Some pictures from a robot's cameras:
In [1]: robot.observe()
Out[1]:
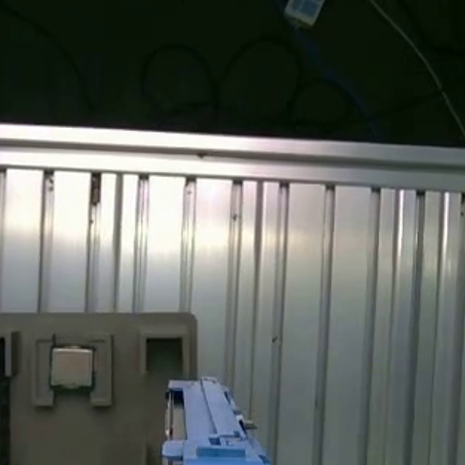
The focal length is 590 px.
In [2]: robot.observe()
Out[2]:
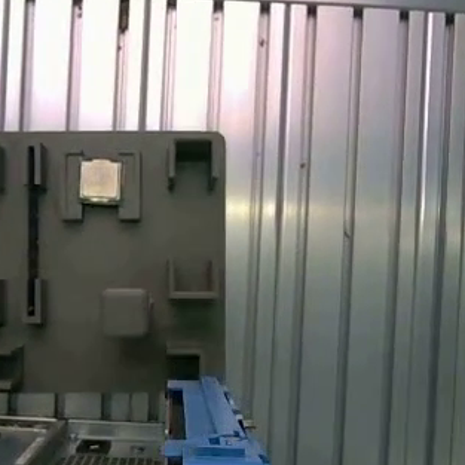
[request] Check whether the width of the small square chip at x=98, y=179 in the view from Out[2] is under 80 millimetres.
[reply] Yes
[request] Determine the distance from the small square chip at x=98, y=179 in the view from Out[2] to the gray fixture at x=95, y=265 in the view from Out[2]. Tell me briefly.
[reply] About 70 millimetres apart.
